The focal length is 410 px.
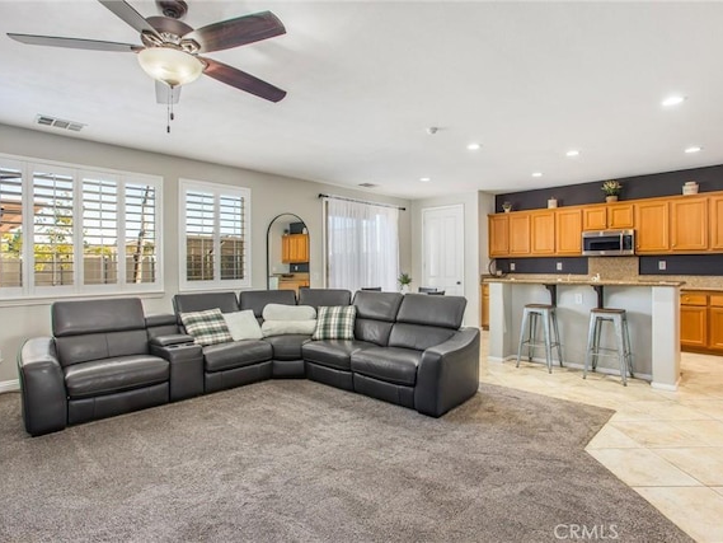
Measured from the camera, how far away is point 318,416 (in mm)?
3488

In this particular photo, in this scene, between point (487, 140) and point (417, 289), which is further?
point (417, 289)

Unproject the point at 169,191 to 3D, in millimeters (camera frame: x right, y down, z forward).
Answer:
(-2398, -1003, 5274)

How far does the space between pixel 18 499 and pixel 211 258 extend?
3.62m

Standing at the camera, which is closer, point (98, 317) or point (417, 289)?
point (98, 317)

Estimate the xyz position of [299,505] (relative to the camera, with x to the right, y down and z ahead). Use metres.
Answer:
(-0.33, 1.24, 2.21)

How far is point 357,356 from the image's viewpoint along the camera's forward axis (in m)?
4.01

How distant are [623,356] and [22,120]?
6.41 meters

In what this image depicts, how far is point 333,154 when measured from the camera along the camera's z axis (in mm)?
5249

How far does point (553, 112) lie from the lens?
12.2ft

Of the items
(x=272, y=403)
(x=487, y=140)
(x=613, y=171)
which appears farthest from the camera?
(x=613, y=171)

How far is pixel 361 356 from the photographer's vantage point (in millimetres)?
3977

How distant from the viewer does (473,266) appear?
7739 millimetres

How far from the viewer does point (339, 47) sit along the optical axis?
2.64 meters

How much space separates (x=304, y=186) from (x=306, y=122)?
267 centimetres

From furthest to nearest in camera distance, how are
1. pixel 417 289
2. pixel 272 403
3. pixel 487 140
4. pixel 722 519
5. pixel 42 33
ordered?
pixel 417 289
pixel 487 140
pixel 272 403
pixel 42 33
pixel 722 519

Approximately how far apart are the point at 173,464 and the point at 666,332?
449 centimetres

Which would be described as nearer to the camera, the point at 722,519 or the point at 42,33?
the point at 722,519

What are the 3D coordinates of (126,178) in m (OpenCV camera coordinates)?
(-2.74, -1.08, 4.93)

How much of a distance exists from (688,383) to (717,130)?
8.72 ft

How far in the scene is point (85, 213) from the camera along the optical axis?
4637 millimetres

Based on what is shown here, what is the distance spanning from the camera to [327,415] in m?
3.51

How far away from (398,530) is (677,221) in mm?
6195
